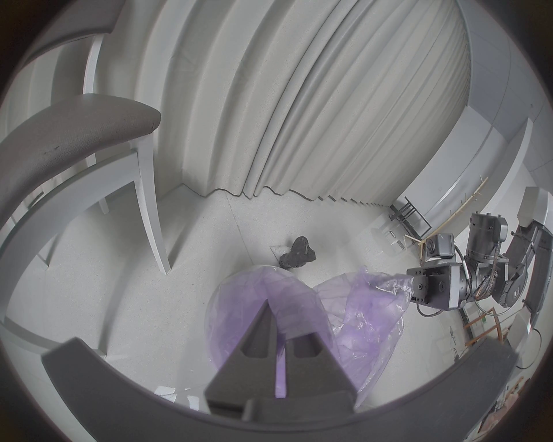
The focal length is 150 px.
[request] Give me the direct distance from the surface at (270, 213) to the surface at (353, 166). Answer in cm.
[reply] 70.6 cm
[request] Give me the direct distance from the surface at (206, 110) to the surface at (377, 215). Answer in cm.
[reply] 202.3 cm
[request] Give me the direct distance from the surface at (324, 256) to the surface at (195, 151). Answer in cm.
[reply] 78.5 cm
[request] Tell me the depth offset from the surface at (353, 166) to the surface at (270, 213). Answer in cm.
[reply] -15.3 cm
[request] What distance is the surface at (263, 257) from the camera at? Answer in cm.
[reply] 61.3 cm
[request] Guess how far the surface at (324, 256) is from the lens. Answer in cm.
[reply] 78.0 cm
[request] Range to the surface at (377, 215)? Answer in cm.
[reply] 169.4 cm
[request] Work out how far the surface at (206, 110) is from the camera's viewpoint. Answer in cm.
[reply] 40.7 cm
